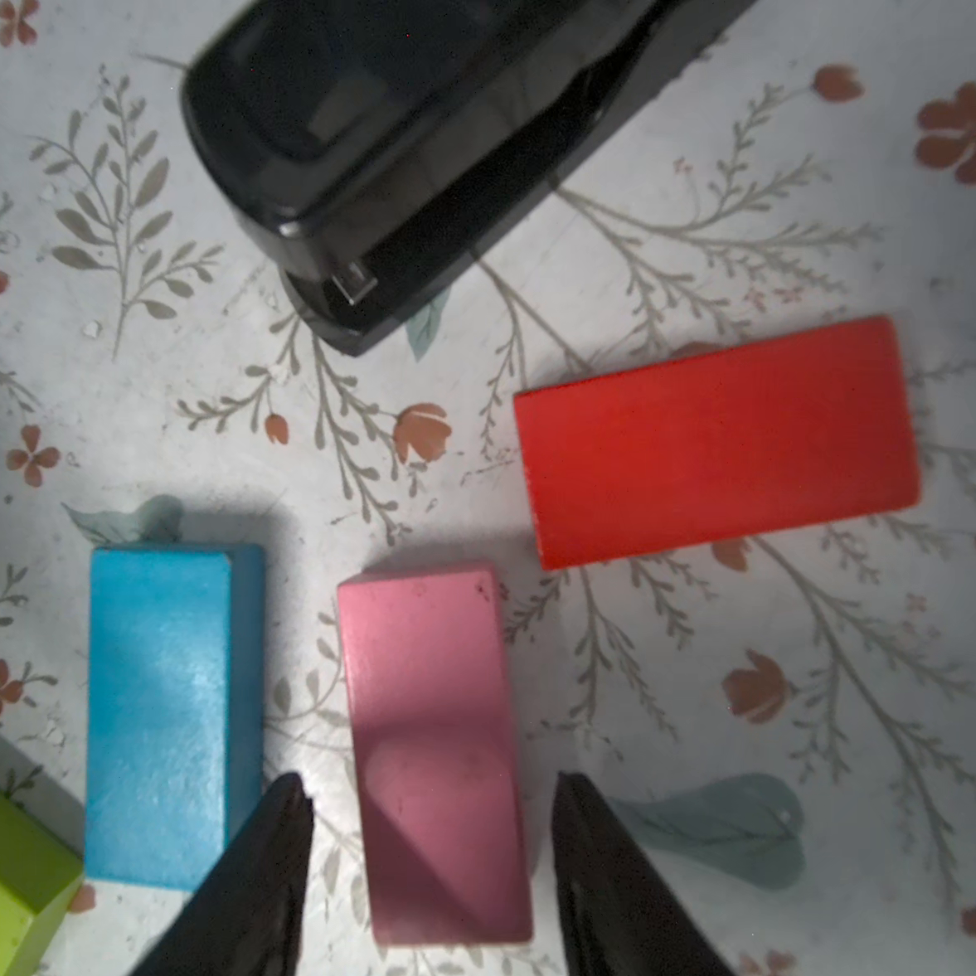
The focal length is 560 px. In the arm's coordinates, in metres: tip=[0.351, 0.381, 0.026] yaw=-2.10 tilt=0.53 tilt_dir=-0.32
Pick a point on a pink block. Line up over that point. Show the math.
Pink block: pixel (437, 750)
Going straight down, the gripper lands at: (441, 799)
Gap right in the picture: about -0.001 m
Gap up in the picture: about 0.008 m
Picture right, in the arm's axes = (cos(yaw), sin(yaw)) = (cos(-2.10), sin(-2.10)) = (-0.505, -0.863)
Picture up, in the arm's axes = (-sin(yaw), cos(yaw)) = (0.863, -0.505)
Move = gap right * picture right + gap up * picture up = -0.001 * (-0.505, -0.863) + 0.008 * (0.863, -0.505) = (0.007, -0.003) m
Target = tip + move = (0.351, 0.381) + (0.007, -0.003) = (0.358, 0.378) m
Length of the move = sqrt(0.007^2 + (-0.003)^2) = 0.008 m
Lined up to begin with (within 0.02 m)? 0.008 < 0.02, so yes
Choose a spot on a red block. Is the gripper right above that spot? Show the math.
Red block: pixel (714, 439)
Going straight down, the gripper lands at: (441, 799)
Gap right in the picture: about 0.045 m
Gap up in the picture: about 0.058 m
Picture right, in the arm's axes = (cos(yaw), sin(yaw)) = (cos(-2.10), sin(-2.10)) = (-0.505, -0.863)
Picture up, in the arm's axes = (-sin(yaw), cos(yaw)) = (0.863, -0.505)
Move = gap right * picture right + gap up * picture up = 0.045 * (-0.505, -0.863) + 0.058 * (0.863, -0.505) = (0.027, -0.068) m
Target = tip + move = (0.351, 0.381) + (0.027, -0.068) = (0.378, 0.313) m
Length of the move = sqrt(0.027^2 + (-0.068)^2) = 0.073 m
Lined up (within 0.02 m)? 0.073 >= 0.02, so no
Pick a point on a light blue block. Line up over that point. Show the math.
Light blue block: pixel (174, 716)
Going straight down, the gripper lands at: (441, 799)
Gap right in the picture: about -0.050 m
Gap up in the picture: about 0.011 m
Picture right, in the arm's axes = (cos(yaw), sin(yaw)) = (cos(-2.10), sin(-2.10)) = (-0.505, -0.863)
Picture up, in the arm's axes = (-sin(yaw), cos(yaw)) = (0.863, -0.505)
Move = gap right * picture right + gap up * picture up = -0.050 * (-0.505, -0.863) + 0.011 * (0.863, -0.505) = (0.035, 0.038) m
Target = tip + move = (0.351, 0.381) + (0.035, 0.038) = (0.386, 0.419) m
Length of the move = sqrt(0.035^2 + 0.038^2) = 0.052 m
Lined up to begin with (within 0.02 m)? 0.052 >= 0.02, so no
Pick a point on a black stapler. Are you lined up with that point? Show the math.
Black stapler: pixel (414, 146)
Going straight down, the gripper lands at: (441, 799)
Gap right in the picture: about 0.000 m
Gap up in the picture: about 0.088 m
Picture right, in the arm's axes = (cos(yaw), sin(yaw)) = (cos(-2.10), sin(-2.10)) = (-0.505, -0.863)
Picture up, in the arm's axes = (-sin(yaw), cos(yaw)) = (0.863, -0.505)
Move = gap right * picture right + gap up * picture up = 0.000 * (-0.505, -0.863) + 0.088 * (0.863, -0.505) = (0.076, -0.044) m
Target = tip + move = (0.351, 0.381) + (0.076, -0.044) = (0.427, 0.337) m
Length of the move = sqrt(0.076^2 + (-0.044)^2) = 0.088 m
Lined up (within 0.02 m)? 0.088 >= 0.02, so no
